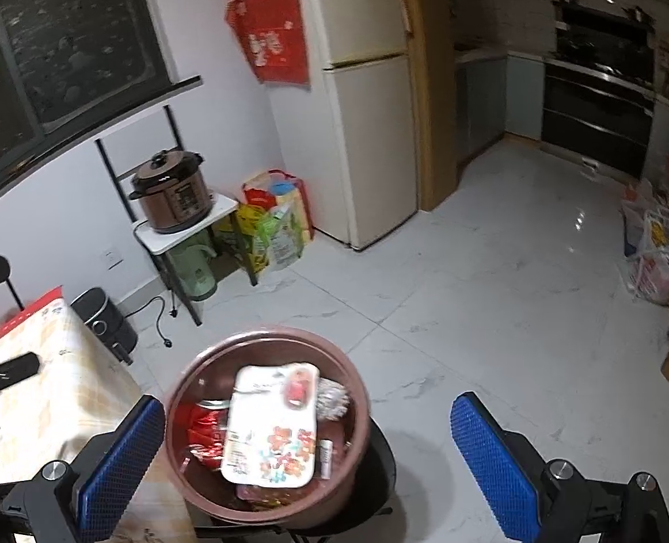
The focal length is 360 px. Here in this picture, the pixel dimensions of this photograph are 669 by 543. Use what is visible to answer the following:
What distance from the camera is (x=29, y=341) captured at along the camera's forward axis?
0.467 metres

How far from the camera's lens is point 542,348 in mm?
1145

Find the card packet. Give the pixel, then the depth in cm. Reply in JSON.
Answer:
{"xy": [272, 429], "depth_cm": 38.8}

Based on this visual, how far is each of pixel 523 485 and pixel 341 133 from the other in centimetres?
136.6

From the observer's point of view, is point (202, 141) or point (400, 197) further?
point (400, 197)

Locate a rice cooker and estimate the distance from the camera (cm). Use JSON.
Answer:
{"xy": [171, 194], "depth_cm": 113.9}

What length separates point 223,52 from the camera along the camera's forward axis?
4.518 ft

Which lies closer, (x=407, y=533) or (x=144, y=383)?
(x=407, y=533)

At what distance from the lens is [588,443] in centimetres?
83.6

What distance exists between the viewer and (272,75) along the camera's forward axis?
1350 millimetres

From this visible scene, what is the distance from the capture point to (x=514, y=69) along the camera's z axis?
85.15 inches

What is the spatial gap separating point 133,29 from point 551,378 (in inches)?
88.25

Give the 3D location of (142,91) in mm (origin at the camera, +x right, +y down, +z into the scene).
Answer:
(-861, -854, 1312)

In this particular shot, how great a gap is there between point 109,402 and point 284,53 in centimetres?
135.4

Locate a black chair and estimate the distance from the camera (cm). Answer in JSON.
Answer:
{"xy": [370, 511], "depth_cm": 49.6}

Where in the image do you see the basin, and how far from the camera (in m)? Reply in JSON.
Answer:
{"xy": [358, 412], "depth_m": 0.361}

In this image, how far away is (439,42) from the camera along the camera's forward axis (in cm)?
137.3

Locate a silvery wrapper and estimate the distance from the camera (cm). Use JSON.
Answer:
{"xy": [333, 398], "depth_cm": 41.0}

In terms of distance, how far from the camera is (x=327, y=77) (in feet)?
3.829

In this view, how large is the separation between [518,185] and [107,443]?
2.403 meters

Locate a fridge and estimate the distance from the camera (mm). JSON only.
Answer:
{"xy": [364, 84], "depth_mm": 1250}

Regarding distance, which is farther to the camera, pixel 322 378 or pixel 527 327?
pixel 527 327

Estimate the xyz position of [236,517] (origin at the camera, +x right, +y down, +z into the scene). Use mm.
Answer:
(-93, 244, 281)
